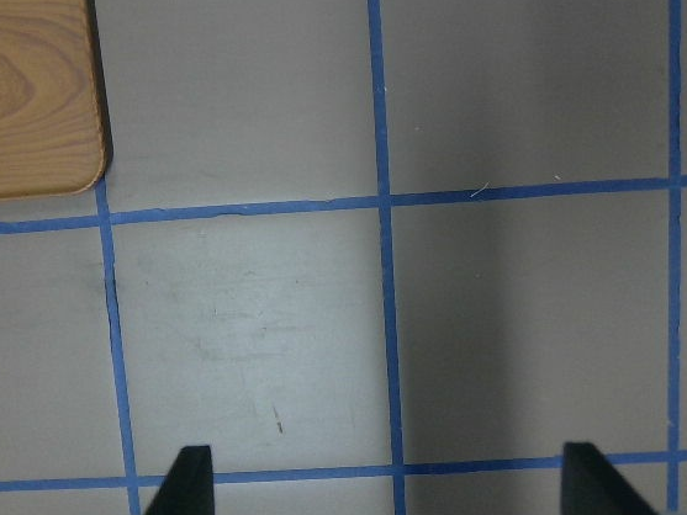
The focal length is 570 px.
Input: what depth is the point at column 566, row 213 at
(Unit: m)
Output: about 0.478m
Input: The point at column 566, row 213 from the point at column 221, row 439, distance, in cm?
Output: about 35.8cm
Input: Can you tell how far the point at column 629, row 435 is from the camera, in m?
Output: about 0.500m
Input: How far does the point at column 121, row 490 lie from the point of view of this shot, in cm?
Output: about 51.9cm
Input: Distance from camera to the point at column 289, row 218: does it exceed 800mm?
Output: no
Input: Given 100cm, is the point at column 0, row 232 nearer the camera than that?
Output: yes
